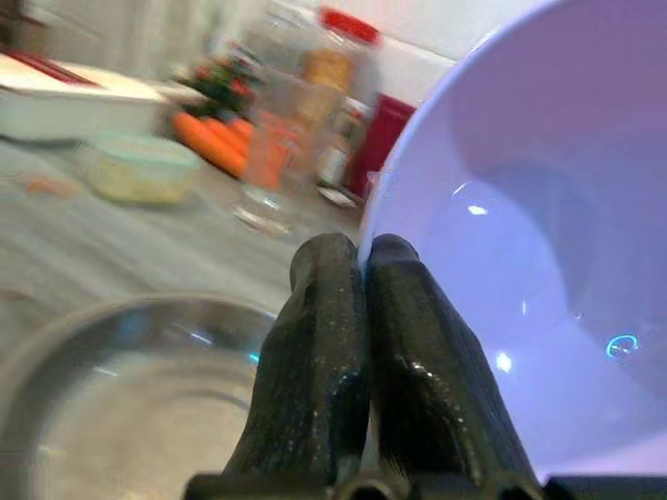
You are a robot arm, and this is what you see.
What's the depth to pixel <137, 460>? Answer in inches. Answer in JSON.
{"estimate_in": 6.2}
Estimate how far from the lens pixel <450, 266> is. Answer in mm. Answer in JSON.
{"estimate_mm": 125}
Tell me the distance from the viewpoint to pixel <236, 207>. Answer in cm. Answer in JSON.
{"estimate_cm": 43.6}
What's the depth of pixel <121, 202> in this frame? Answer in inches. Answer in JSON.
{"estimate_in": 14.4}
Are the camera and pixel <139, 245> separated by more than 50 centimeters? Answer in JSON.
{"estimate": false}
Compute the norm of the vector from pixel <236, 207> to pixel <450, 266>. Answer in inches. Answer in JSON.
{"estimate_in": 13.5}
